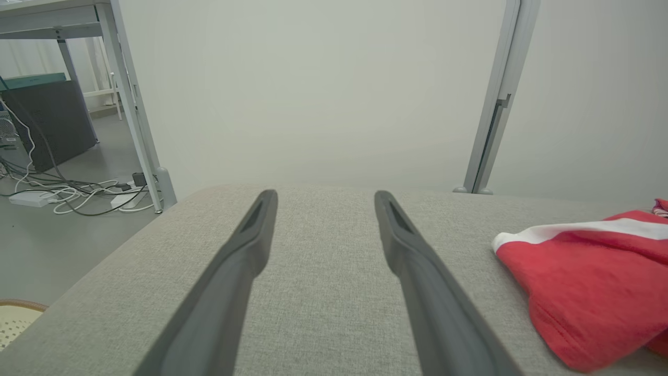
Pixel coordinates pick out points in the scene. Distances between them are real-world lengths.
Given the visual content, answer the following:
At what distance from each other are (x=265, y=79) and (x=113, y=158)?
1483mm

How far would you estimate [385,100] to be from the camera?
26.23 inches

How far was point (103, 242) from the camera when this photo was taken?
897mm

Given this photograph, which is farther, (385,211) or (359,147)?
(359,147)

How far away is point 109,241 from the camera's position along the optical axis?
2.960ft

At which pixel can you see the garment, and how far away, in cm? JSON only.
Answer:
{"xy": [584, 282], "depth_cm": 20.1}

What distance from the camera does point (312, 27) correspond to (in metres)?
0.616

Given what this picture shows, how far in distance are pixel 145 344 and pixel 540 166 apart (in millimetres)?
885

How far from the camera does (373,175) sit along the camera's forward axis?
76.3 centimetres

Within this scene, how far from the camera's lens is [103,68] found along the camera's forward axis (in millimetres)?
2625

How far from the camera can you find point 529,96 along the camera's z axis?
61.4cm

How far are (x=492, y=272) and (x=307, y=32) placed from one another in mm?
629

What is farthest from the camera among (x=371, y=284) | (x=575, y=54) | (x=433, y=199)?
(x=575, y=54)

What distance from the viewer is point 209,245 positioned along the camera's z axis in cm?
32.2

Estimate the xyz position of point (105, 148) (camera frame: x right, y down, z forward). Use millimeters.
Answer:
(-1591, -236, 1720)

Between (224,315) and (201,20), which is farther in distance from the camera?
(201,20)

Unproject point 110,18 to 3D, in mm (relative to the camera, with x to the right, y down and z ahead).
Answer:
(-702, -513, 756)

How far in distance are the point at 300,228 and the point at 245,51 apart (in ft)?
1.790
